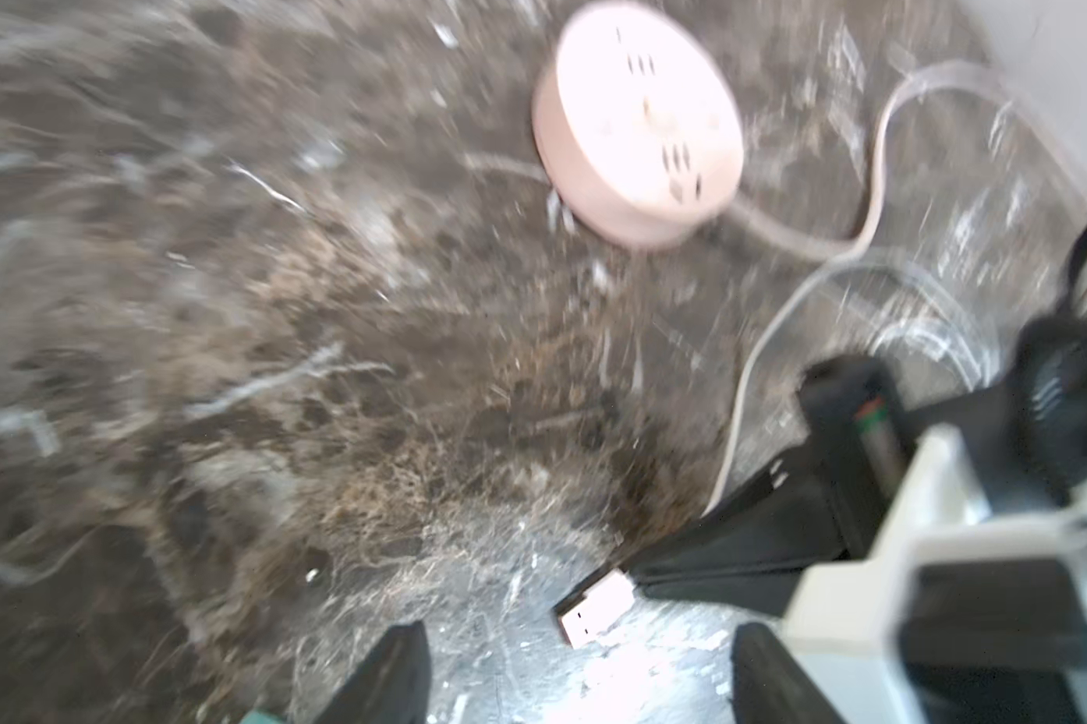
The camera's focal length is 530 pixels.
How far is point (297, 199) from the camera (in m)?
0.188
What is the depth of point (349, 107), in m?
0.205
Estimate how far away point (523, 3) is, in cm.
25.8
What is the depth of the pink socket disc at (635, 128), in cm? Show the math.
Physical span ~ 10.0 cm
Edge pixels: (564, 27), (702, 224)
Span in the image = sqrt((702 - 564)**2 + (224 - 27)**2) = 241 px
Depth = focal length * physical span / span in the image = 530 * 10.0 / 241 = 22.0 cm
